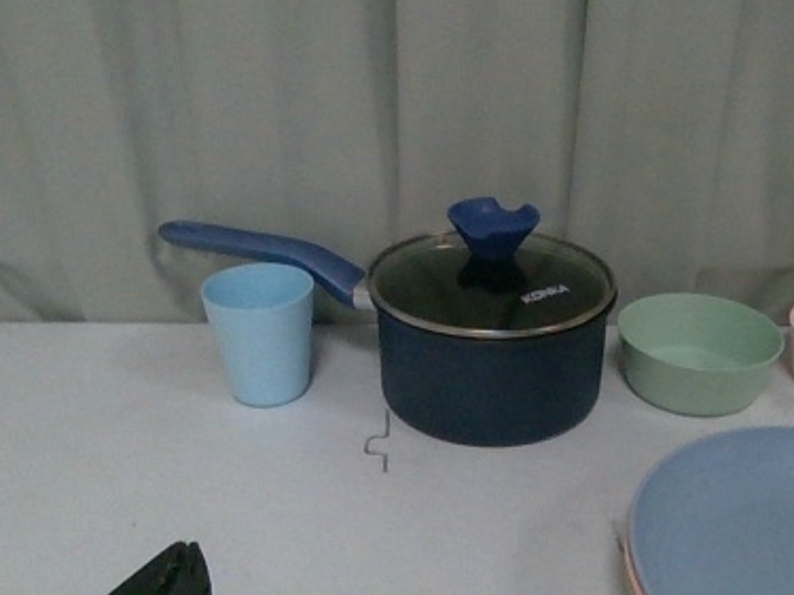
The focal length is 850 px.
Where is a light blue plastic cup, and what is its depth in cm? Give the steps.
Pixel: (261, 344)
Endpoints: (257, 263), (257, 405)
Size in the image = 405 - 263 = 142 px
Actual size ≈ 10.1 cm
Distance from the camera = focal length · actual size / size in the image = 850 · 10.1 / 142 = 60.5 cm
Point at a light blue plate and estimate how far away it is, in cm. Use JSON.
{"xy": [776, 534], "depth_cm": 47.0}
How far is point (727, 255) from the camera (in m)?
0.667
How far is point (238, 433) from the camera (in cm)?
57.6
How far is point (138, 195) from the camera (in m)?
0.621
